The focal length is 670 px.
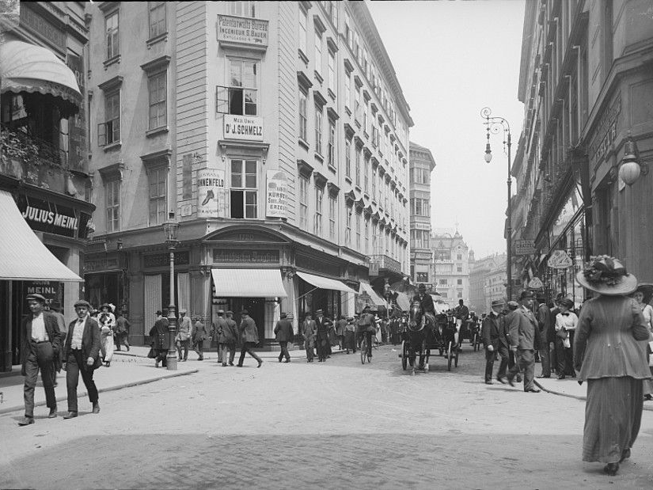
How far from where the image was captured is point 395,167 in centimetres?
5682

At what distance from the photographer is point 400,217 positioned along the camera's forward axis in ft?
198

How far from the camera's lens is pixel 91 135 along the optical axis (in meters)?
31.1

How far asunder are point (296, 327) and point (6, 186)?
1684cm

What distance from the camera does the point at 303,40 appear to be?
2958 centimetres

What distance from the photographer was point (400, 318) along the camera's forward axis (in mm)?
40105

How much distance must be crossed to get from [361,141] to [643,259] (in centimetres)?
3027

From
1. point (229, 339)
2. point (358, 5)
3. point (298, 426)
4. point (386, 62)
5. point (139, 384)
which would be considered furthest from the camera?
point (386, 62)

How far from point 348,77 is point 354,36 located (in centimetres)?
275

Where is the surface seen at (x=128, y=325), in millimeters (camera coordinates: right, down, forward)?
(-8586, 3503, 29197)

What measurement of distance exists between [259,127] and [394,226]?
2956 cm

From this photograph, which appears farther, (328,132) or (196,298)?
(328,132)

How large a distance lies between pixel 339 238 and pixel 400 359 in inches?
590

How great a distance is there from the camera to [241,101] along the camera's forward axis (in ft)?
90.3

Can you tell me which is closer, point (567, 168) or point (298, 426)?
point (298, 426)

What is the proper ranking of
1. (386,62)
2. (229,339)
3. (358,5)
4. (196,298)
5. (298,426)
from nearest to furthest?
(298,426) → (229,339) → (196,298) → (358,5) → (386,62)

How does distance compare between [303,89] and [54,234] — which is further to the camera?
[303,89]

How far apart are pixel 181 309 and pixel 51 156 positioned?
11.4 m

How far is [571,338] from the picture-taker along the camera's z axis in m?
14.9

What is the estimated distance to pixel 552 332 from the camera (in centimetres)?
1502

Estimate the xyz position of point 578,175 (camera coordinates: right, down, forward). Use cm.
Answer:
(751, -208, 2003)

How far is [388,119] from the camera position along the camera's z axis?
173 ft

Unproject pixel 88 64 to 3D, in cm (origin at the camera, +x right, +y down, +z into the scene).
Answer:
(-1054, -798, 2977)
